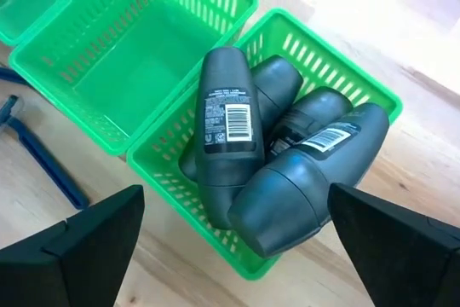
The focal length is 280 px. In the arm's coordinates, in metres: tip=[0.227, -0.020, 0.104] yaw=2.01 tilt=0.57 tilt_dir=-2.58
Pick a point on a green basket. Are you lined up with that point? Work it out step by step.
Green basket: at (279, 37)
Going straight down, the gripper lands at: (243, 202)
Error right in the image ~ 0.030 m
Error up in the image ~ 0.123 m
Image right, in the arm's axes = (cos(yaw), sin(yaw)) = (cos(2.01), sin(2.01)) = (-0.425, 0.905)
Image up, in the arm's axes = (-sin(yaw), cos(yaw)) = (-0.905, -0.425)
Move = error right * image right + error up * image up = 0.030 * (-0.425, 0.905) + 0.123 * (-0.905, -0.425) = (-0.124, -0.025) m
Target = tip + move = (0.227, -0.020) + (-0.124, -0.025) = (0.103, -0.045) m
Distance to move = sqrt((-0.124)**2 + (-0.025)**2) = 0.126 m
Lined up (within 0.02 m)? 0.126 >= 0.02, so no
